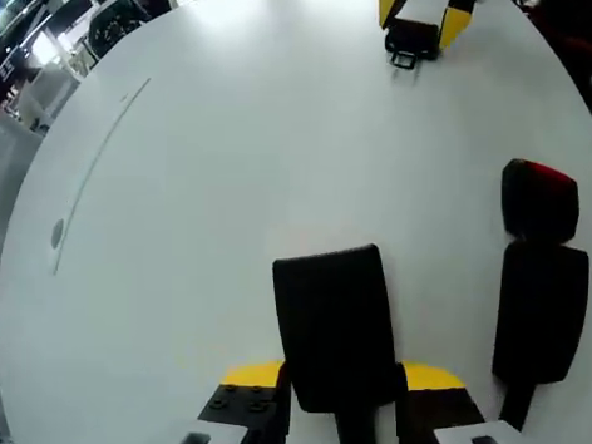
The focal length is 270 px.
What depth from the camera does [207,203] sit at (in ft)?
0.594

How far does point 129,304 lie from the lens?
17.0cm

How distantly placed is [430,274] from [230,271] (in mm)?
116

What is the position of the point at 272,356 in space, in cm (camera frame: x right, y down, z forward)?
(-1.5, 7.3, 13.2)

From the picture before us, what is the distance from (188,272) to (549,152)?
0.282 m

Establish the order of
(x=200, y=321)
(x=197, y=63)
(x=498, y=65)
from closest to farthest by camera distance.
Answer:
(x=200, y=321), (x=498, y=65), (x=197, y=63)

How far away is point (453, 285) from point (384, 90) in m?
0.153

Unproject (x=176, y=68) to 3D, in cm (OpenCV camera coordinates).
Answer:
(-17.0, -20.5, 29.0)

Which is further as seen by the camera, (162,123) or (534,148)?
(162,123)

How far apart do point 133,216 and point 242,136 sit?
0.381ft

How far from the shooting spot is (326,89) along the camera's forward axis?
0.197 m

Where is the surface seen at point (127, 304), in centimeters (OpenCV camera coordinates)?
(-13.5, 6.0, 17.1)

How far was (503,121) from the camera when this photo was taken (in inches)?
5.88

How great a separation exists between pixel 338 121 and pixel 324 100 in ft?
0.086

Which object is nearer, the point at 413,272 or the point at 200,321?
the point at 413,272

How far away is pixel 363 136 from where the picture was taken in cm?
17.1

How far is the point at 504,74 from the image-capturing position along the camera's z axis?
0.167 meters

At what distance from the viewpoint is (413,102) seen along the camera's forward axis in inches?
6.82

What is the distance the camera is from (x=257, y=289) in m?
0.149

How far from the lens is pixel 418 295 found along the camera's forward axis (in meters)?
0.125

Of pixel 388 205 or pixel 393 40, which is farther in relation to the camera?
pixel 393 40

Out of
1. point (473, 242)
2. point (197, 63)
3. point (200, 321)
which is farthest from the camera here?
point (197, 63)

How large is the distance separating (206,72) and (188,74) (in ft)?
0.100
